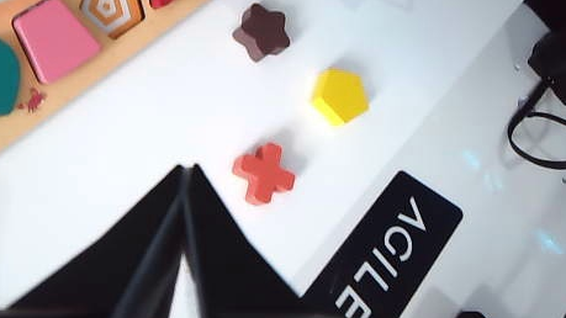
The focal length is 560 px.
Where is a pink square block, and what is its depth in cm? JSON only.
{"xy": [56, 41], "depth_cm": 28.6}
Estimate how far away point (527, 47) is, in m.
0.56
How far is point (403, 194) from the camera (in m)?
0.44
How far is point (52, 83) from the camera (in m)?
0.29
